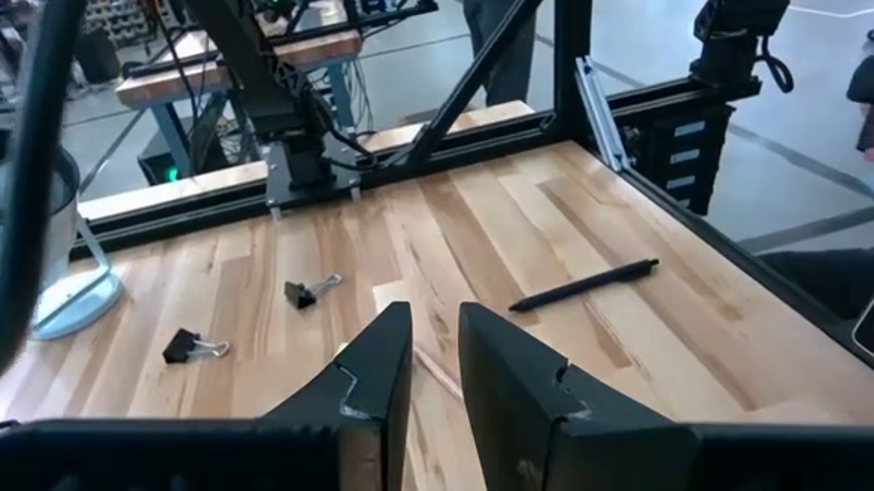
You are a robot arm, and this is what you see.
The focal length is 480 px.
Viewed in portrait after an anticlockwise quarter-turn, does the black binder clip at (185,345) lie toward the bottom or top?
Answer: bottom
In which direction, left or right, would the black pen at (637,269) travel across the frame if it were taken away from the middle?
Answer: right
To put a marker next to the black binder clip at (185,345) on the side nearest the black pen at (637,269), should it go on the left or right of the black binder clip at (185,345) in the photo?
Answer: right
